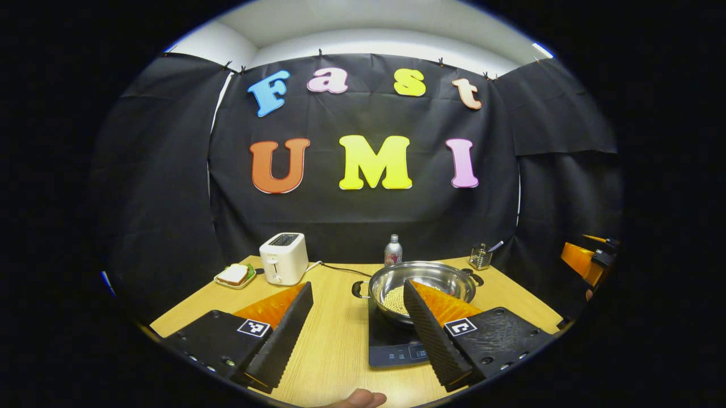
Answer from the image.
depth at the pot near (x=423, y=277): 446mm.
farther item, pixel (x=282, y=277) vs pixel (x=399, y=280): Pixel (x=282, y=277).
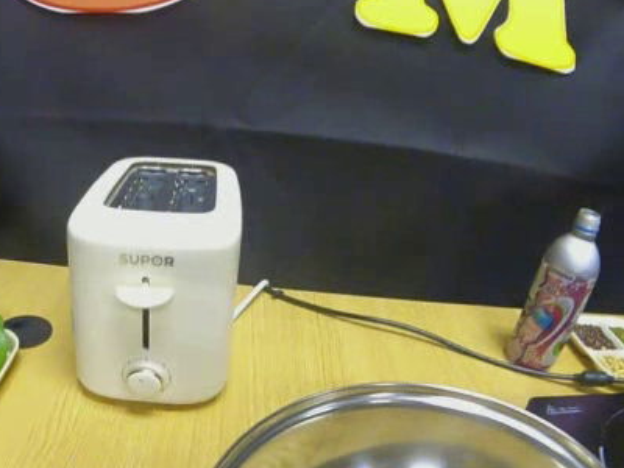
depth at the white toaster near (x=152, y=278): 295mm.
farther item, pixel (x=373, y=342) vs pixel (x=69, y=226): Pixel (x=373, y=342).
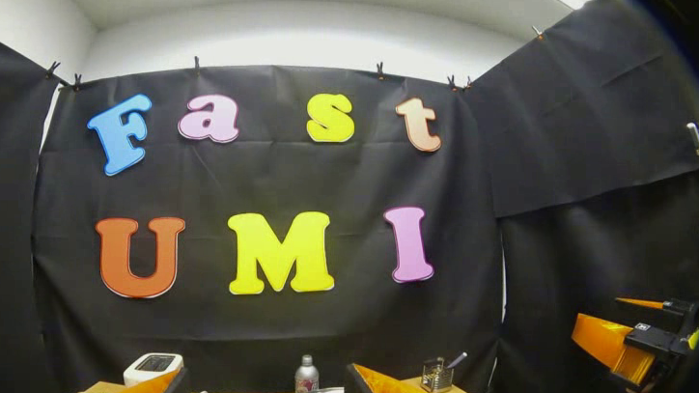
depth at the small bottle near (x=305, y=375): 607mm.
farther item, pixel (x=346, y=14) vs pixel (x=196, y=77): Pixel (x=346, y=14).
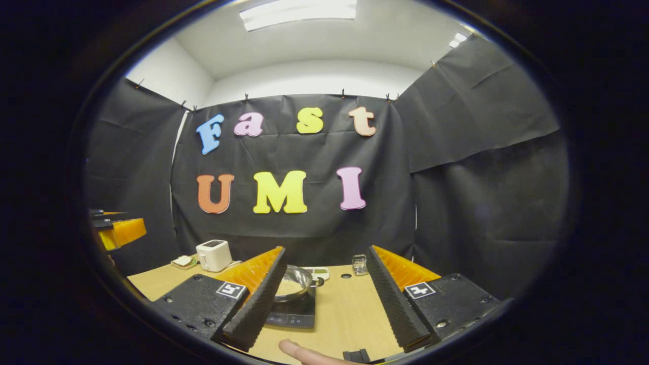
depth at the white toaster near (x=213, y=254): 635mm.
